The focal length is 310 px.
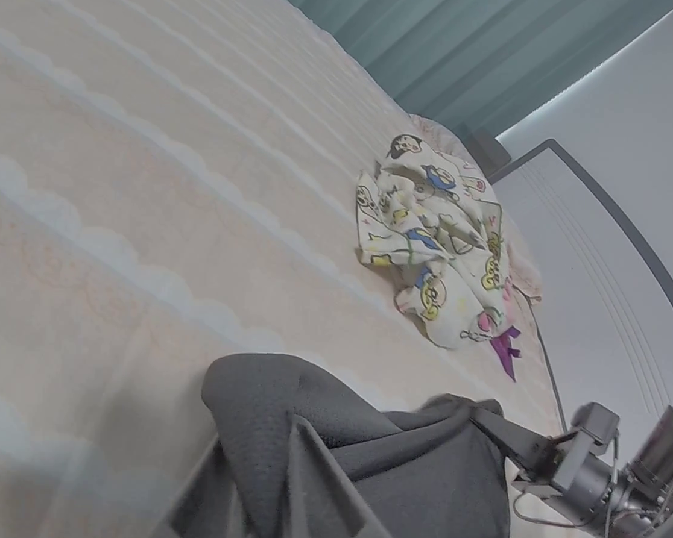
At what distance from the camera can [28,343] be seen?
6.8cm

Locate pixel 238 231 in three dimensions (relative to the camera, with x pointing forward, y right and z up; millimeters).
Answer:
(169, -54, 21)

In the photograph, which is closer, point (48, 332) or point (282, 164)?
point (48, 332)

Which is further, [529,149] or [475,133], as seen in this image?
[475,133]

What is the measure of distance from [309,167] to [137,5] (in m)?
0.234

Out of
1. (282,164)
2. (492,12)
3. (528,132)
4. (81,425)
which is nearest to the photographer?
(81,425)

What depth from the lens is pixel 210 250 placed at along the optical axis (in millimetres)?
147

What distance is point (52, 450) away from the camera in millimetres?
62

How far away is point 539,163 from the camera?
1.216m

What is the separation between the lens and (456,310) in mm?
289

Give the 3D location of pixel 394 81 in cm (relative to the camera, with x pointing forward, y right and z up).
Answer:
(139.7, 31.4, 89.7)

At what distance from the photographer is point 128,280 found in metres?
0.107

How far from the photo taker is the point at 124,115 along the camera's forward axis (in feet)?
0.451

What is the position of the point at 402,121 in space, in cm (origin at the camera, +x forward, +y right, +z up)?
(90.3, 21.2, 44.0)

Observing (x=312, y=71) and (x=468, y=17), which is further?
(x=468, y=17)

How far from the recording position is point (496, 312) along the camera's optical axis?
0.311 metres

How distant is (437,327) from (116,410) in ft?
0.842

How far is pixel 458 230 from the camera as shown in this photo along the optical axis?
352 mm

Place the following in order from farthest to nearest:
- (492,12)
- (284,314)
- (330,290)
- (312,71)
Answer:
(492,12)
(312,71)
(330,290)
(284,314)

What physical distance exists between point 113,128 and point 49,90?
0.042 meters

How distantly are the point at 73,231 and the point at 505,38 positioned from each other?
178.2 centimetres

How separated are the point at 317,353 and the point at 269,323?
36 mm

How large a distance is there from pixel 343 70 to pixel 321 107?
41.4 cm
